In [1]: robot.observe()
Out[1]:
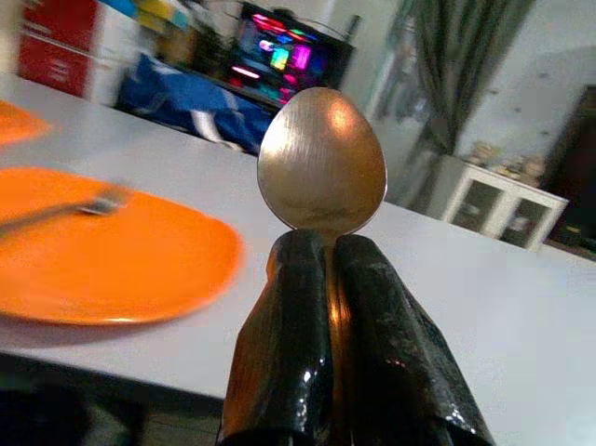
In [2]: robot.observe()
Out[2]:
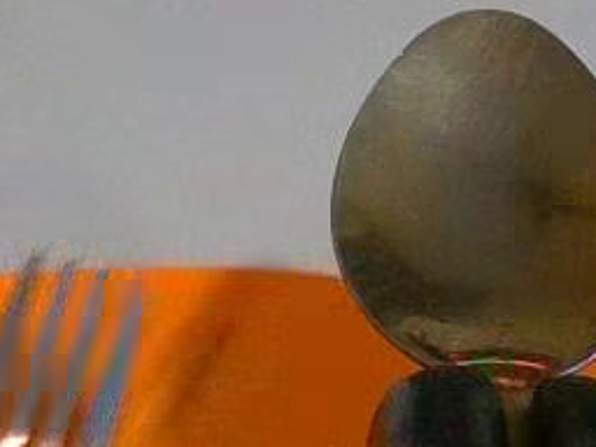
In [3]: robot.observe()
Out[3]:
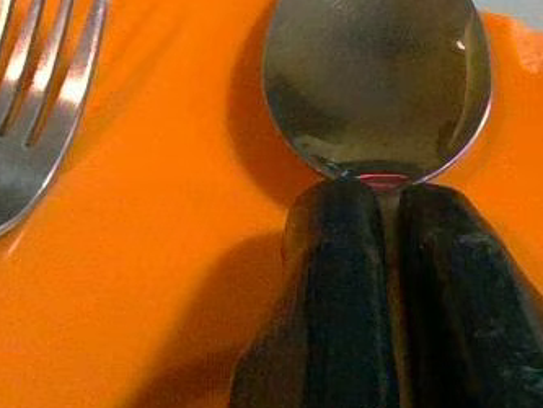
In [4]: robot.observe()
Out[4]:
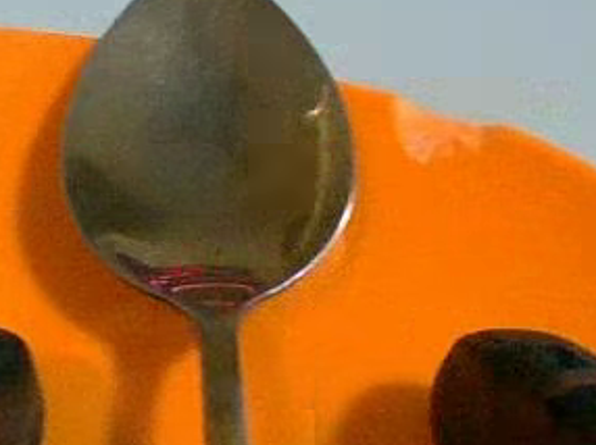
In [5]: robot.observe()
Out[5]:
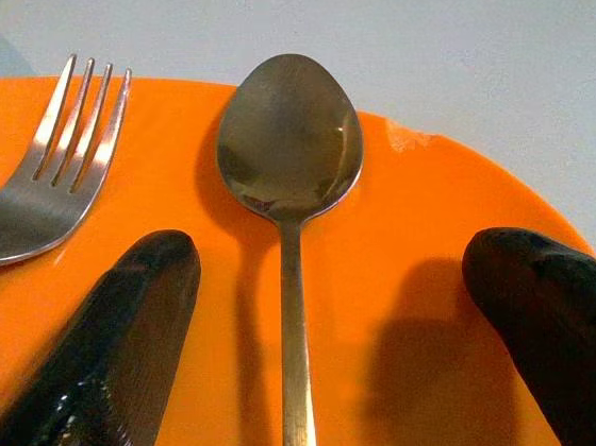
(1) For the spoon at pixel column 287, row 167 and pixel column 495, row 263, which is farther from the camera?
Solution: The spoon at pixel column 287, row 167, it's more distant.
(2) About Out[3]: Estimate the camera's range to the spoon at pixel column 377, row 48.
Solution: 4.5 inches from the camera.
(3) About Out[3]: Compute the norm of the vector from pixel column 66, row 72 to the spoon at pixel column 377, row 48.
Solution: approx 2.3 inches
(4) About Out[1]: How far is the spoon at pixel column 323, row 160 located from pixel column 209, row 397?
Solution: 5.3 inches
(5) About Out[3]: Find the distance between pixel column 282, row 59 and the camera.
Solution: 4.6 inches.
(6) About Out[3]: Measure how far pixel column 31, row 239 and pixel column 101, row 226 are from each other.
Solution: It comes to 0.5 inches.
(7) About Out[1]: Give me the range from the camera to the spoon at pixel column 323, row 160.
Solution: The depth is 4.9 inches.
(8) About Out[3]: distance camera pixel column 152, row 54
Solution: Around 4.9 inches.
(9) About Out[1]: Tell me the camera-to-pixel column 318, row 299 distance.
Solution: Looks like 2.6 inches.
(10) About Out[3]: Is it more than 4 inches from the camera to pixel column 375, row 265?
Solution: No.
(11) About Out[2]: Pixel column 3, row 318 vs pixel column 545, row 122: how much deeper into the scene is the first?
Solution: It's 1.2 inches farther away.
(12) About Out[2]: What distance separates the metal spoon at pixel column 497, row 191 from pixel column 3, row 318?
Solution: Roughly 3.2 inches.
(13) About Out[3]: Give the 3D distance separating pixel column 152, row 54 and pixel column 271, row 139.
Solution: Just about 1.1 inches.
